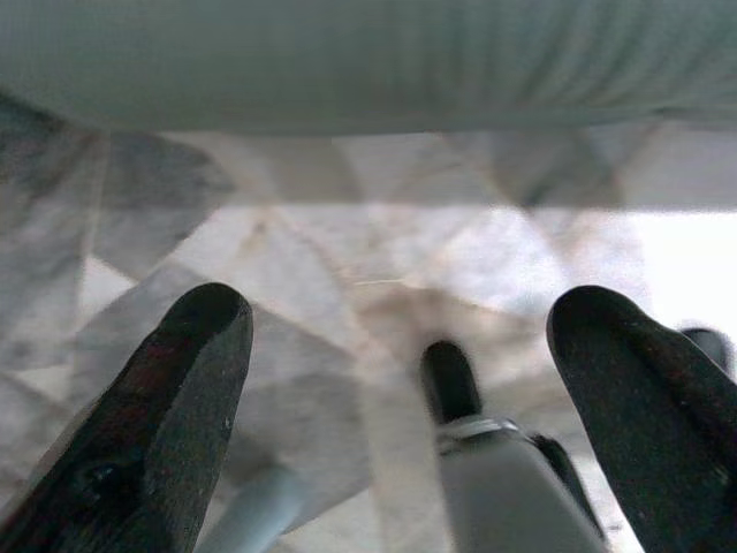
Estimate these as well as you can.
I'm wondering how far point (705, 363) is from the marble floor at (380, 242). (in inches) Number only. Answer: 23.3
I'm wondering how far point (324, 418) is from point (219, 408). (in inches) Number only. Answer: 24.0
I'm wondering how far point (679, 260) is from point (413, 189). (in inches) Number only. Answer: 13.7
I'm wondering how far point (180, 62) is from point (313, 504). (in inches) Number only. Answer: 24.3
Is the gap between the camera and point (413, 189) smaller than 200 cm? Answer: Yes
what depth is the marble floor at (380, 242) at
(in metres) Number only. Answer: 0.656
